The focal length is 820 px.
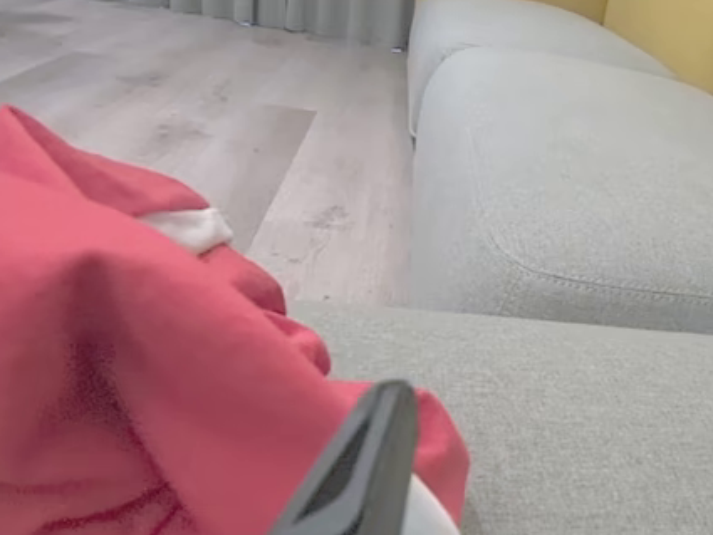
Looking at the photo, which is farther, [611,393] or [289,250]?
[289,250]

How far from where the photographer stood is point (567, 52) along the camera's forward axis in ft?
5.464

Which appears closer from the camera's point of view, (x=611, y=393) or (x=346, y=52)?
(x=611, y=393)

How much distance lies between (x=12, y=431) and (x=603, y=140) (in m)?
0.824

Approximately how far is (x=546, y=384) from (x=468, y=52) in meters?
1.226

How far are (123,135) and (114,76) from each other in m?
0.550

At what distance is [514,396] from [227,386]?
219 mm

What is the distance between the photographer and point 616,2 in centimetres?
250.0

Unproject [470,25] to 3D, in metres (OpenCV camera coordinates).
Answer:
(0.255, -0.535, 1.859)

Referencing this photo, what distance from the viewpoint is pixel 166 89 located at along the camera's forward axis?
2.383 metres

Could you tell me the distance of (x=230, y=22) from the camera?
352.4 cm

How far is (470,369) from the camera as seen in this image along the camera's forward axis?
14.11 inches

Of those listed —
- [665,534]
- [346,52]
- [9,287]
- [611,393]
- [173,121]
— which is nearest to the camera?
[9,287]

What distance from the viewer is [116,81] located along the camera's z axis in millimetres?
2408

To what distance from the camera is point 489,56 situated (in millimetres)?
1415

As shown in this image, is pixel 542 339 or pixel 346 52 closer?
pixel 542 339

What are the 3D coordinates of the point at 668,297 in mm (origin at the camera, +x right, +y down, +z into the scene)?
(232, 21, 587)

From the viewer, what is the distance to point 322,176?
1.824 m

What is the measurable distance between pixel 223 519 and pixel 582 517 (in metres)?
0.158

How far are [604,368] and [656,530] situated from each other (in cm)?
12.3

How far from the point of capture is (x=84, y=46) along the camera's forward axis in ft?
8.989

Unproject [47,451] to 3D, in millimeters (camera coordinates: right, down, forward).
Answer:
(-47, 29, 141)

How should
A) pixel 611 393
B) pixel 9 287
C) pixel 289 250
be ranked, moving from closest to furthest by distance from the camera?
pixel 9 287
pixel 611 393
pixel 289 250
